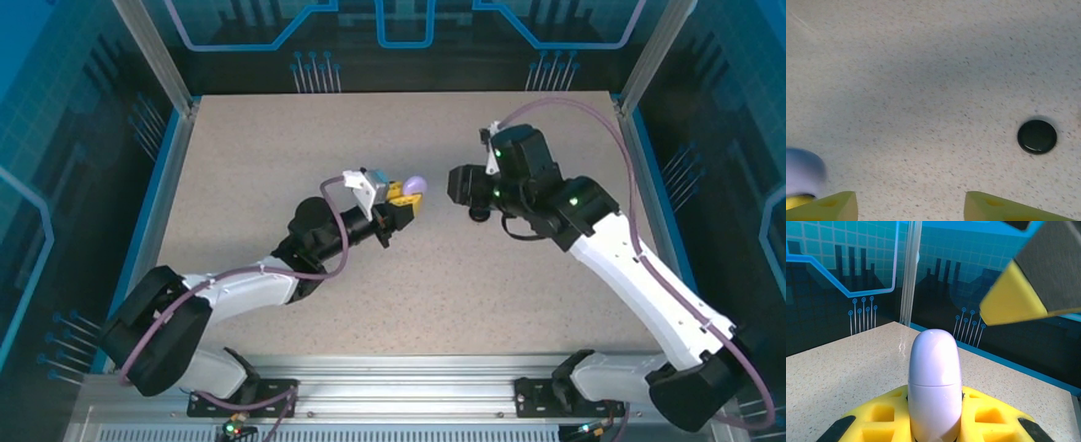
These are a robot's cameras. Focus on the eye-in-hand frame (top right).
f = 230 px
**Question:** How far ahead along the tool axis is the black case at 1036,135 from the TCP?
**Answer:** 7.9 inches

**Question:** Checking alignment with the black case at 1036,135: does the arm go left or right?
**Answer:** right

